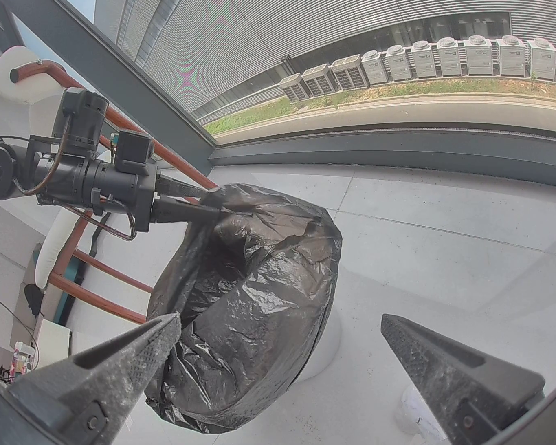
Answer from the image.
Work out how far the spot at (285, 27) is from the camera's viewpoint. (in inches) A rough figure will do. Measured from the camera, the spot at (285, 27) is 14 in away.
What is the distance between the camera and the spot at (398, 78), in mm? Looking through the camera, the spot at (398, 78) is about 362 mm away.
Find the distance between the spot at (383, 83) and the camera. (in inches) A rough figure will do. From where the picture was taken, the spot at (383, 83) is about 15 in away.
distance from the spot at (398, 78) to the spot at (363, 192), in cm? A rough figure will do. The distance separating the spot at (398, 78) and the spot at (363, 192) is roughly 27 cm.
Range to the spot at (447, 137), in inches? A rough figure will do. From the lens, the spot at (447, 137) is about 13 in away.
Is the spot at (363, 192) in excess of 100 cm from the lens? no
